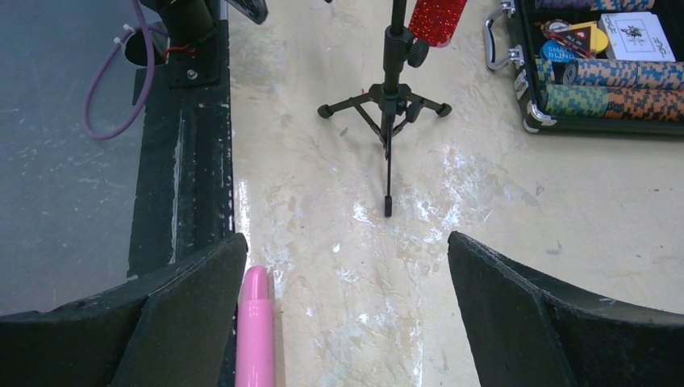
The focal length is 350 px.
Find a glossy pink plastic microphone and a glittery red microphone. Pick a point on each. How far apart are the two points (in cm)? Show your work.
Glossy pink plastic microphone: at (255, 366), depth ~ 30.1 cm
Glittery red microphone: at (435, 16), depth ~ 28.6 cm
Offset across the image ~ 33.2 cm
Depth offset = 30.1 - 28.6 = 1.5 cm
Distance = sqrt(offset across the image**2 + depth offset**2) = sqrt(33.2**2 + 1.5**2) = 33.2 cm
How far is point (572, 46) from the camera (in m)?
0.45
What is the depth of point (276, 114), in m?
0.45
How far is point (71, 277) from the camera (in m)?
0.36
